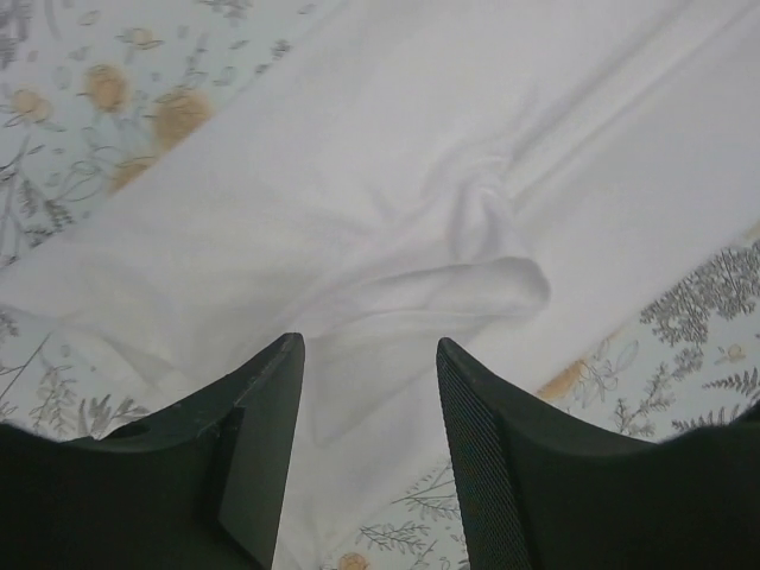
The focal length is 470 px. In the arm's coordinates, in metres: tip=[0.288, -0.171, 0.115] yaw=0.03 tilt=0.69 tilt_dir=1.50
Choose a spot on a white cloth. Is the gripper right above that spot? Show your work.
White cloth: at (336, 210)
Where the gripper would land: (353, 284)
Offset right in the image: about -0.009 m
Offset up in the image: about 0.039 m
Image right, in the arm's axes = (cos(yaw), sin(yaw)) = (cos(0.03), sin(0.03)) = (1.000, 0.030)
Image up, in the arm's axes = (-sin(yaw), cos(yaw)) = (-0.030, 1.000)
Move = offset right * image right + offset up * image up = -0.009 * (1.000, 0.030) + 0.039 * (-0.030, 1.000) = (-0.010, 0.039) m
Target = tip + move = (0.288, -0.171) + (-0.010, 0.039) = (0.278, -0.132) m
Length of the move = sqrt((-0.010)^2 + 0.039^2) = 0.040 m
Lined up (within 0.02 m)? 0.040 >= 0.02, so no
